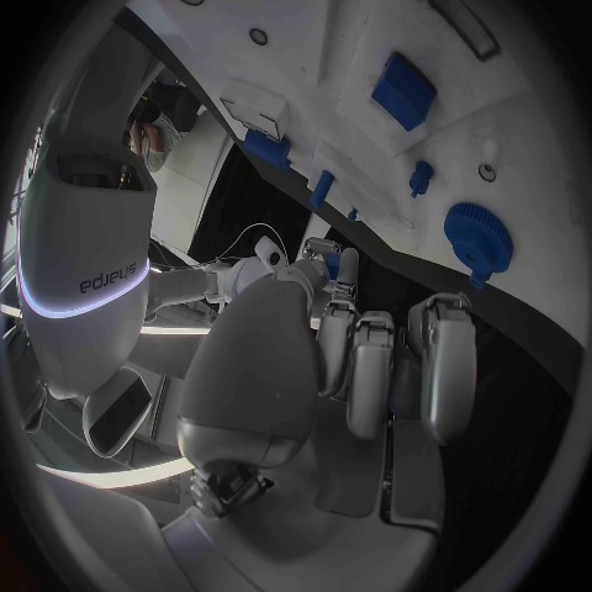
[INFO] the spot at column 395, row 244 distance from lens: 268 millimeters
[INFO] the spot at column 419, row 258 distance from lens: 242 millimeters
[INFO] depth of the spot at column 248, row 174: 1379 millimeters
